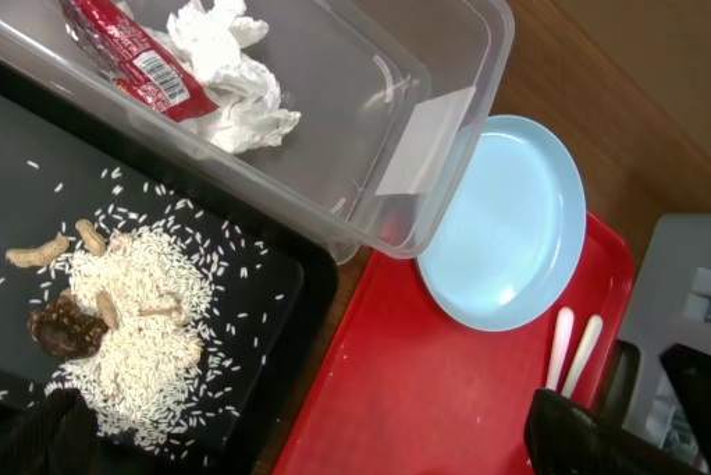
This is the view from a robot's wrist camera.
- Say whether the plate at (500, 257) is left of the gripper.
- no
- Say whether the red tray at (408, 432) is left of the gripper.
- no
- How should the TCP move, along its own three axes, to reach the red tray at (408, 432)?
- right by 8.3 cm, down by 23.5 cm, forward by 20.7 cm
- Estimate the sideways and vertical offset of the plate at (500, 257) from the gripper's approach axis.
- right by 17.6 cm, down by 11.6 cm
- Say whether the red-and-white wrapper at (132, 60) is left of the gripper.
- yes
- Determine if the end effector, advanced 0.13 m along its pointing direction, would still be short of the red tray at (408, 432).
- yes
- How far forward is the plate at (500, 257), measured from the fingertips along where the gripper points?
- 30.5 cm
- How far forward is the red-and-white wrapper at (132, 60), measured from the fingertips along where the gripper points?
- 19.6 cm
